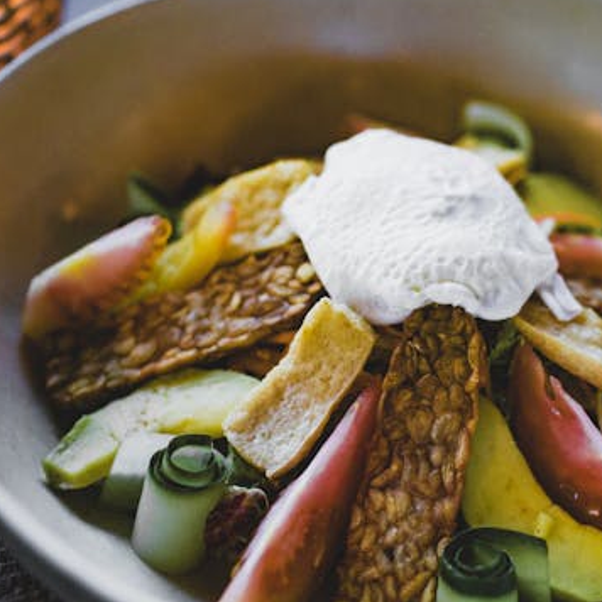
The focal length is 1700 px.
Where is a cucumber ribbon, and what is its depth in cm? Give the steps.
Location: (180, 503)
Edges: (158, 569), (202, 435)
Apparent span = √((202 − 158)² + (569 − 435)²) = 141 px
True span ≈ 3.5 cm
Depth = focal length × true span / apparent span = 1700 × 3.5 / 141 = 42.2 cm
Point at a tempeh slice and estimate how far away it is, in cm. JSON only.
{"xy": [413, 477], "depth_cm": 43.4}
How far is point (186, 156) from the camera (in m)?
0.552
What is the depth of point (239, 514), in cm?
42.8
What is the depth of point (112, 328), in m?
0.478
